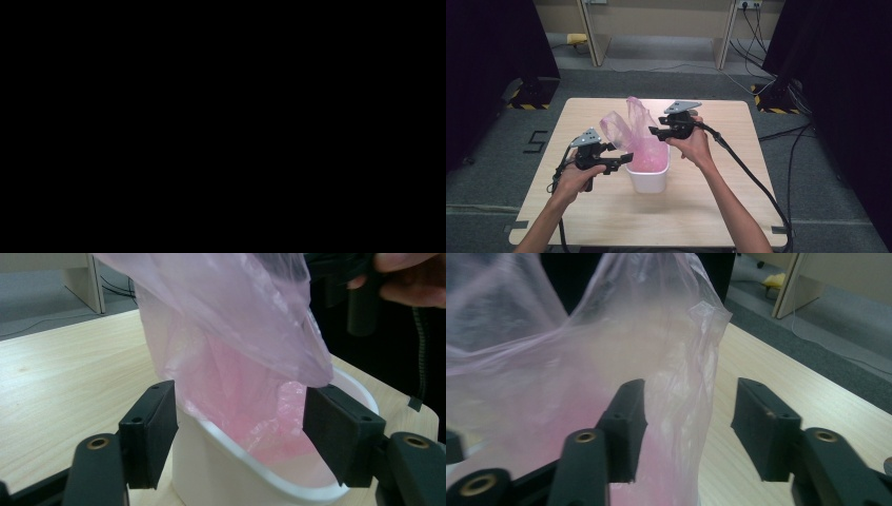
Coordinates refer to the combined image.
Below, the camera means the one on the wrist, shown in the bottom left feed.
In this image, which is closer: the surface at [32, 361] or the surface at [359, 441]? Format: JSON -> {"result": "surface at [359, 441]"}
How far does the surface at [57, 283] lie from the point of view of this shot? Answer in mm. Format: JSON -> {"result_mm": 1877}
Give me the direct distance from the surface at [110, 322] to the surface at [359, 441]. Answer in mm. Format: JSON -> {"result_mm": 482}
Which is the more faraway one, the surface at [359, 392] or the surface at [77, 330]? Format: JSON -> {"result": "surface at [77, 330]"}
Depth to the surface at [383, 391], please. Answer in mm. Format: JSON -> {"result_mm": 458}
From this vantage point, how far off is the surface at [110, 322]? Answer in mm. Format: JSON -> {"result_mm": 451}
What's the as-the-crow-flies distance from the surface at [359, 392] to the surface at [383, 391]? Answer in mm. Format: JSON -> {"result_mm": 362}
